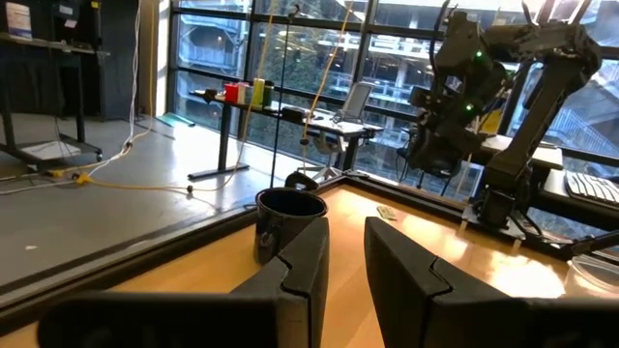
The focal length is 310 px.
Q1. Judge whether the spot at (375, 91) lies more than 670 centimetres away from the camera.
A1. no

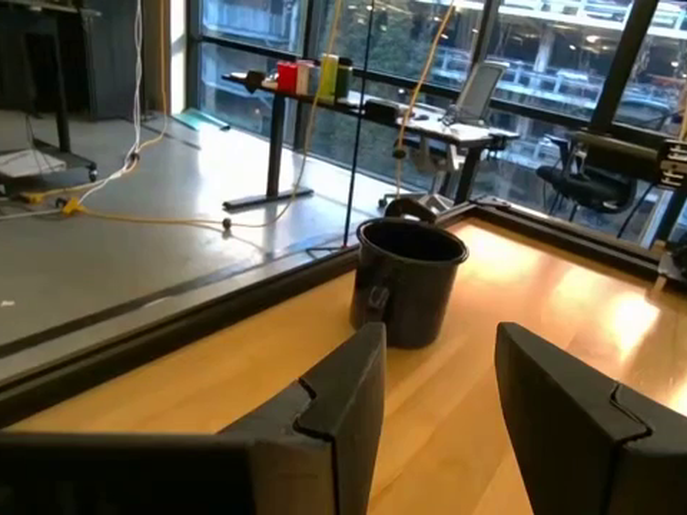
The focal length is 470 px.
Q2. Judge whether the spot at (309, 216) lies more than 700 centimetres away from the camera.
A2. no

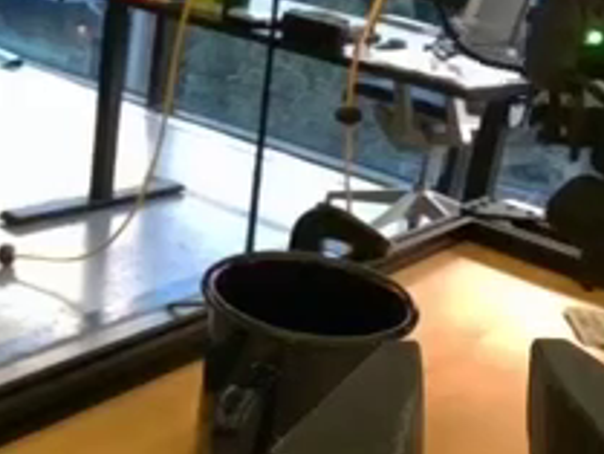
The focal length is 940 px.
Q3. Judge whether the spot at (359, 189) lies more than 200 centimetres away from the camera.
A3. yes

